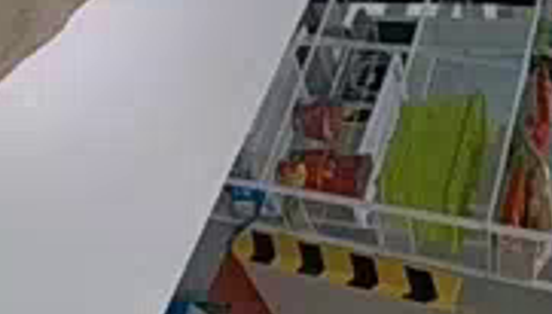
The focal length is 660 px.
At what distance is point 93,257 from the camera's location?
0.467 meters

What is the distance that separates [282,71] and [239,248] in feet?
2.238

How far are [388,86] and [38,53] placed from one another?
6.609 ft

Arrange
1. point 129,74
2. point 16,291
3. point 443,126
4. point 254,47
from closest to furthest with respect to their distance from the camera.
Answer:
point 16,291
point 129,74
point 254,47
point 443,126

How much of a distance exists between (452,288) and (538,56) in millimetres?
764

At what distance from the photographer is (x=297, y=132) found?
74.51 inches

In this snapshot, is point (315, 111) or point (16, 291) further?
point (315, 111)

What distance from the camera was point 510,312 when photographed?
85.60 inches

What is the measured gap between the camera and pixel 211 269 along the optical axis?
7.846 feet

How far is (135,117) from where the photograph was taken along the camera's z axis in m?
0.493

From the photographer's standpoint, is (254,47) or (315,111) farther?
(315,111)

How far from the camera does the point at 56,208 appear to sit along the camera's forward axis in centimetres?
42.6

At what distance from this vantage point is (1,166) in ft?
1.242

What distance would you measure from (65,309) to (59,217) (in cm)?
6.8

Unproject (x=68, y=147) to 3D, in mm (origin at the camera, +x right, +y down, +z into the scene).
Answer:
(-140, -6, 429)

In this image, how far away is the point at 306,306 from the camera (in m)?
2.718

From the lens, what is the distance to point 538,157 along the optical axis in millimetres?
1607

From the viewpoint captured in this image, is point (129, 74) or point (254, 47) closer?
point (129, 74)

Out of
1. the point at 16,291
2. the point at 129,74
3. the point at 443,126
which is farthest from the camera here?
the point at 443,126

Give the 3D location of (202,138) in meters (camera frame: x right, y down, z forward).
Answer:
(-0.066, -0.016, 0.582)

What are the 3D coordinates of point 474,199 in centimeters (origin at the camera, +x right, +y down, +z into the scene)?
(48.3, 10.9, 177.2)

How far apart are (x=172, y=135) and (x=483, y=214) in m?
1.368

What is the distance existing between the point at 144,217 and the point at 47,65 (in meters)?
0.163
